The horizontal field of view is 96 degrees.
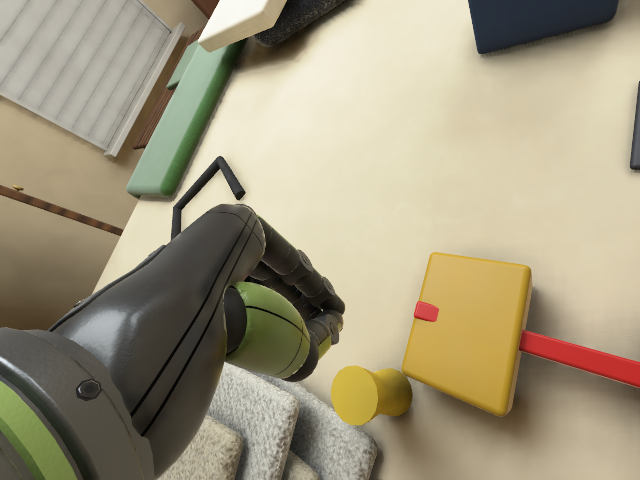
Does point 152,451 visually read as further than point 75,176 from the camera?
No

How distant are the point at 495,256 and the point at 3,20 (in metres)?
3.280

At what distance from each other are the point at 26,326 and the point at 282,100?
9.661 ft

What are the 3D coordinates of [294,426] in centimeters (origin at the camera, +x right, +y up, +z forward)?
(-2.9, -21.3, 33.1)

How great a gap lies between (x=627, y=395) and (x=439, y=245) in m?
0.206

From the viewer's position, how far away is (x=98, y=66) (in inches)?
94.68

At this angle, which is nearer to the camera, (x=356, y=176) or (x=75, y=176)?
(x=356, y=176)

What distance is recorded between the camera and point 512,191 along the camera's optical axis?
13.60 inches

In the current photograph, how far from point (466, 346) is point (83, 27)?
11.113 ft

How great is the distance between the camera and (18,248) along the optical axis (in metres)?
2.227

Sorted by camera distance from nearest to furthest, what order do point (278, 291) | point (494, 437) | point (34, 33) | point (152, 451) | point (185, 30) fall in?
point (152, 451), point (278, 291), point (494, 437), point (34, 33), point (185, 30)

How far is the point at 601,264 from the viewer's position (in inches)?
10.89

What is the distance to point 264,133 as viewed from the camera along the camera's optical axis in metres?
0.727

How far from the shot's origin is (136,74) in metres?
2.615

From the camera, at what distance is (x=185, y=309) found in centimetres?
7.8

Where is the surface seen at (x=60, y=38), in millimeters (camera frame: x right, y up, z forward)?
(-1988, 1544, 2213)

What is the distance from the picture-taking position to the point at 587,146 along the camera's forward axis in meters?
0.318

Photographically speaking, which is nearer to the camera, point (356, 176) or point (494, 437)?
point (494, 437)

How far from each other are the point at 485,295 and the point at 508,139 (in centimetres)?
22.8

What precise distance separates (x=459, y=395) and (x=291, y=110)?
0.657 metres

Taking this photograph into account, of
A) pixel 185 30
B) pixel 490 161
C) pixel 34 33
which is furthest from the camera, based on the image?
pixel 185 30

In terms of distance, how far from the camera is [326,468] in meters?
0.327

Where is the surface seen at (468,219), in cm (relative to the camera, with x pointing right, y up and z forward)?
(18.7, 2.6, 36.3)
